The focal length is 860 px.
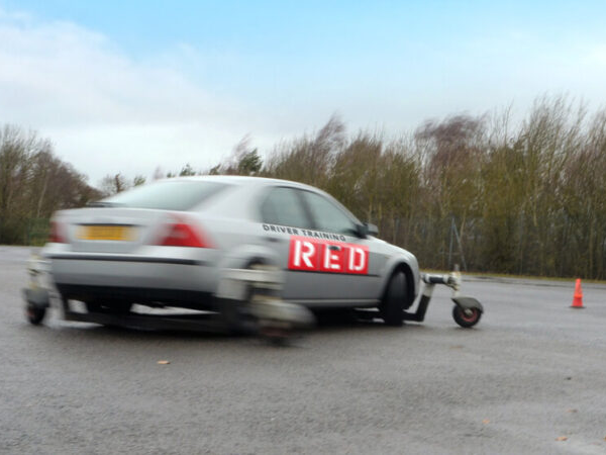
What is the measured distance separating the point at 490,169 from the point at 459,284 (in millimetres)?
22630

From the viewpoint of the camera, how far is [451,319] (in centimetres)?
1122

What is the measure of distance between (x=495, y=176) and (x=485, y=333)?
2282cm

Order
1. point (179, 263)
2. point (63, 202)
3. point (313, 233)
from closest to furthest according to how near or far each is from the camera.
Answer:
point (179, 263) → point (313, 233) → point (63, 202)

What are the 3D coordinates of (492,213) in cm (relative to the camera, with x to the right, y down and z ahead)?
(667, -48, 3021)

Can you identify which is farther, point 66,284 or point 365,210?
point 365,210

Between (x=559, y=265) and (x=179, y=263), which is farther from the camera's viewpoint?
(x=559, y=265)

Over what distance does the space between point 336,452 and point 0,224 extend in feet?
166

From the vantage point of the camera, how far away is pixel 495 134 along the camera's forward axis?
33.6 meters

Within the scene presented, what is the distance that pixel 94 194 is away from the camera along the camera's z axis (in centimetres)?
7498

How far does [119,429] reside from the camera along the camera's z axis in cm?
433

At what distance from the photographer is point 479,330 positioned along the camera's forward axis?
988 centimetres

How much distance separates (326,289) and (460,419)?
4.04 metres

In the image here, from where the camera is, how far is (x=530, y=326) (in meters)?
10.8

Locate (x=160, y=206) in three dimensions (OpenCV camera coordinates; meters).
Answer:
(-1.29, -0.19, 7.72)

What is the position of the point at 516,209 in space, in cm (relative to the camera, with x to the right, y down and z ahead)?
(740, -61, 2975)

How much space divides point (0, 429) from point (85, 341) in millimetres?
3326

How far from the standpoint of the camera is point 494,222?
3002 cm

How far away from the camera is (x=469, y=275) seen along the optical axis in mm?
28458

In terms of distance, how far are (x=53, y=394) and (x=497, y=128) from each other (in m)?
30.4

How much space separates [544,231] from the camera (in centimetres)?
2839

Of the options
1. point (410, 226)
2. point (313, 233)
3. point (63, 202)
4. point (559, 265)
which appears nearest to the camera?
point (313, 233)

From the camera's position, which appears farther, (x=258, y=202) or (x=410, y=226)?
(x=410, y=226)
